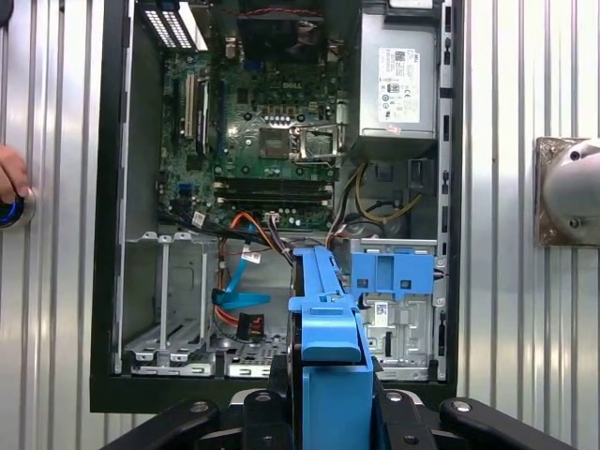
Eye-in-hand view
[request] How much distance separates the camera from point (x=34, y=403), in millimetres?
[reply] It's 527mm away.
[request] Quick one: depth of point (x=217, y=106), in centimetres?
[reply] Roughly 48.4cm.
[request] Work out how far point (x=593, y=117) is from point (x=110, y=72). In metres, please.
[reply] Straight line: 0.651m.
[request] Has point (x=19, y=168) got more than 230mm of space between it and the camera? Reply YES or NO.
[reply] YES.
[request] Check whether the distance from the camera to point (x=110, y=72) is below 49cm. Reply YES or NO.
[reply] YES.
